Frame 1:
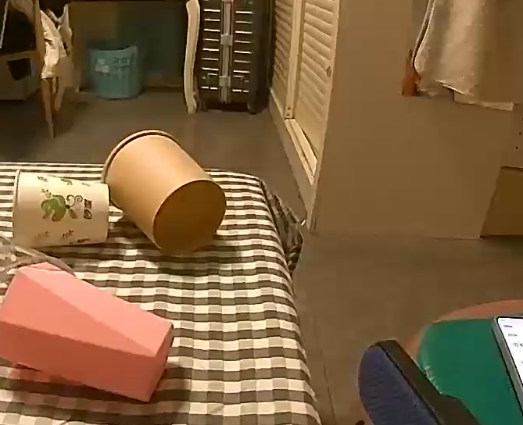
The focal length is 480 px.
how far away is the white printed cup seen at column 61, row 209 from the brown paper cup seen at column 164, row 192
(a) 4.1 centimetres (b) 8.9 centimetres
(b) 8.9 centimetres
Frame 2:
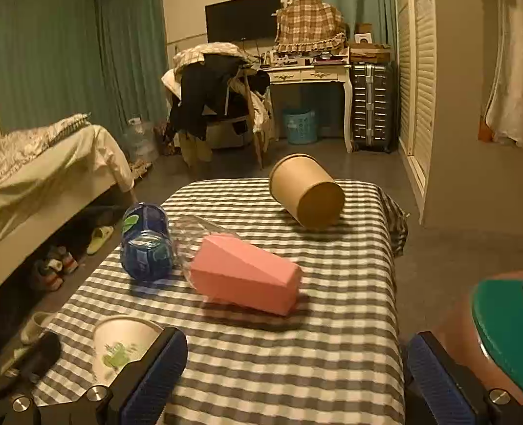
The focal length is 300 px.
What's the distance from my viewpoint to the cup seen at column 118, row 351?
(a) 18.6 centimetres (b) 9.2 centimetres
(a) 18.6 centimetres
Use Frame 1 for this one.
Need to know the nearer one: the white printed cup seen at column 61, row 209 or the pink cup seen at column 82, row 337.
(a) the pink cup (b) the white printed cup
(a) the pink cup
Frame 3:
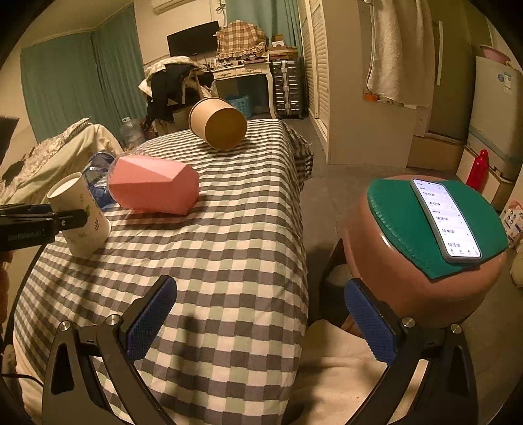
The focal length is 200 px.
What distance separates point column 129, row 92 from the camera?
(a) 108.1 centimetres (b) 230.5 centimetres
(b) 230.5 centimetres
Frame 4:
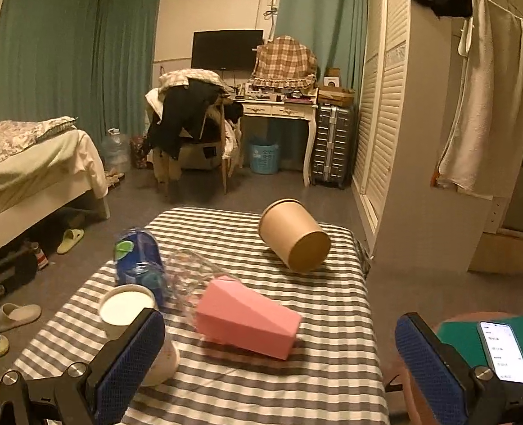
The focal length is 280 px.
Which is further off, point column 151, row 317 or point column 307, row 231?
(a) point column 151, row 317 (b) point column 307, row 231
(b) point column 307, row 231
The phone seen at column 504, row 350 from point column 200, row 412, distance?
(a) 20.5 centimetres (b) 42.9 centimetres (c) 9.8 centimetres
(b) 42.9 centimetres
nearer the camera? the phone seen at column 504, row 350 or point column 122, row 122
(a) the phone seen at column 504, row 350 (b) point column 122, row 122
(a) the phone seen at column 504, row 350
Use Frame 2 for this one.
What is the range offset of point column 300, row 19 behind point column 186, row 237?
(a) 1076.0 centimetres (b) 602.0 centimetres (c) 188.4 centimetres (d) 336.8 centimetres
(c) 188.4 centimetres
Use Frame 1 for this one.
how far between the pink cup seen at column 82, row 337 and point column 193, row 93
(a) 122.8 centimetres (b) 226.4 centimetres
(b) 226.4 centimetres
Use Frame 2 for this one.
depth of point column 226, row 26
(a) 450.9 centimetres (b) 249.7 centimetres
(b) 249.7 centimetres
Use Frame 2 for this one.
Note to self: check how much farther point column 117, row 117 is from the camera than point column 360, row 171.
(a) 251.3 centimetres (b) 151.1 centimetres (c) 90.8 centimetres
(b) 151.1 centimetres
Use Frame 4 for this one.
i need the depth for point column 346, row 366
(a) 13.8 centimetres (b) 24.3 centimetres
(b) 24.3 centimetres
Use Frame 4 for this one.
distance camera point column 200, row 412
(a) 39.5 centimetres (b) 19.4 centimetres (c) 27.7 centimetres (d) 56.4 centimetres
(b) 19.4 centimetres
